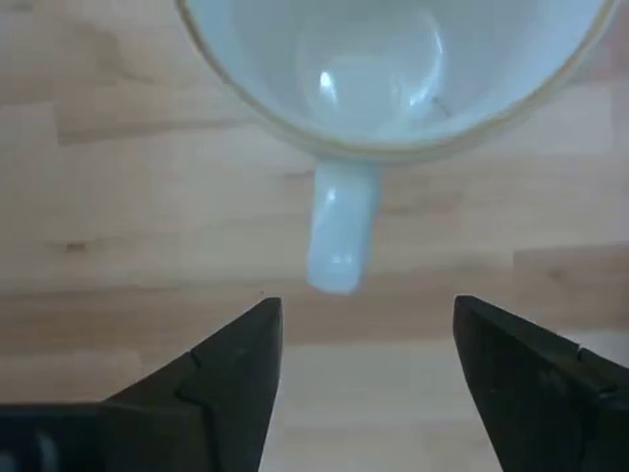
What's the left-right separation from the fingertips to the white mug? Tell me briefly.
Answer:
0.015 metres right to line up with the white mug.
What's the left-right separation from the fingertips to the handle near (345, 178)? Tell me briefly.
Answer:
0.006 metres left to line up with the handle near (345, 178).
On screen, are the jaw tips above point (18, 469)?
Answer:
Yes.
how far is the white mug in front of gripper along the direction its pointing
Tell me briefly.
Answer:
0.115 metres ahead.
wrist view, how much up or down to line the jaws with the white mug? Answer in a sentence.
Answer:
Moving 0.055 metres up aligns it.
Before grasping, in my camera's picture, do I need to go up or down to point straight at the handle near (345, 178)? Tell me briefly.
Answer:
Up in the wrist-cam view.
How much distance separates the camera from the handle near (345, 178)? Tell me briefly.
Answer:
Approximately 0.102 metres.
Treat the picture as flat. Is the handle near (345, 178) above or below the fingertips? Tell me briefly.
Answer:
The handle near (345, 178) appears above the fingertips in the picture.
